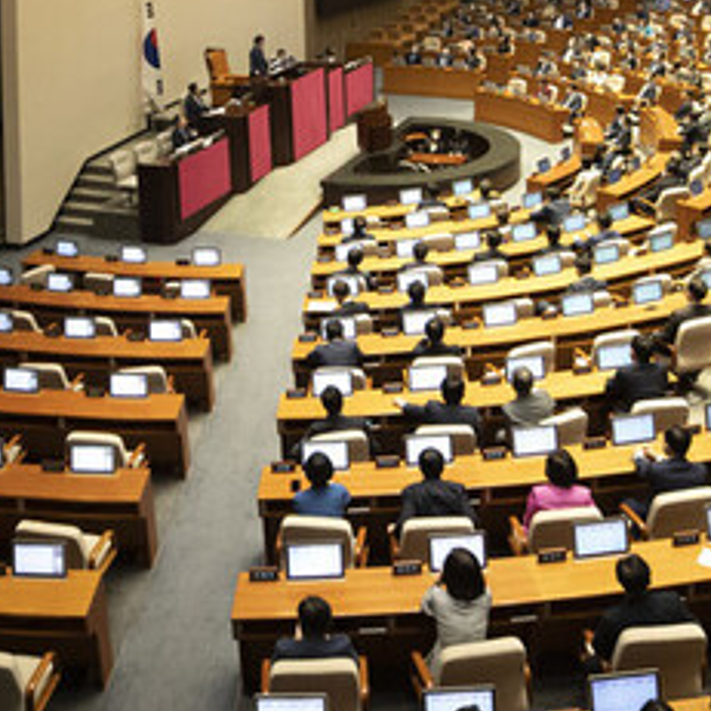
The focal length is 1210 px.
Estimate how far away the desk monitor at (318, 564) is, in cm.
658.6
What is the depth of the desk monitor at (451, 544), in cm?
658.2
